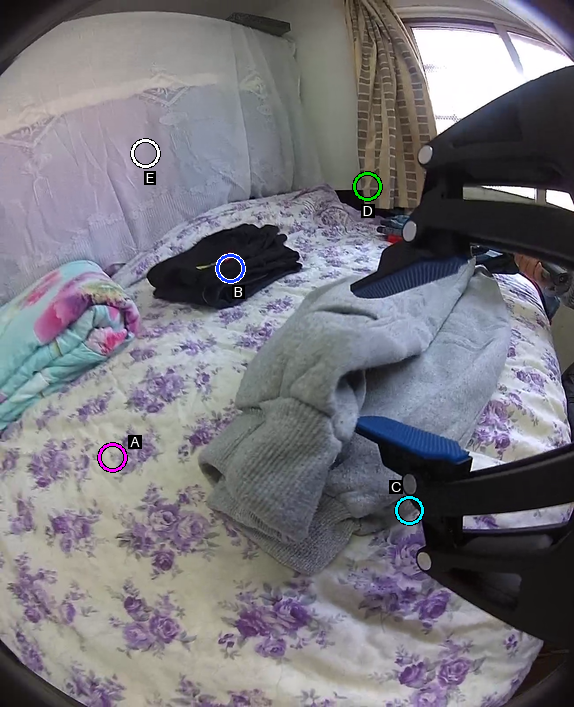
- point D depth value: 87 centimeters.
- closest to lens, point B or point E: Point B.
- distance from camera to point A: 20 centimeters.
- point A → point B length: 36 centimeters.
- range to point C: 14 centimeters.
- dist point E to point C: 96 centimeters.
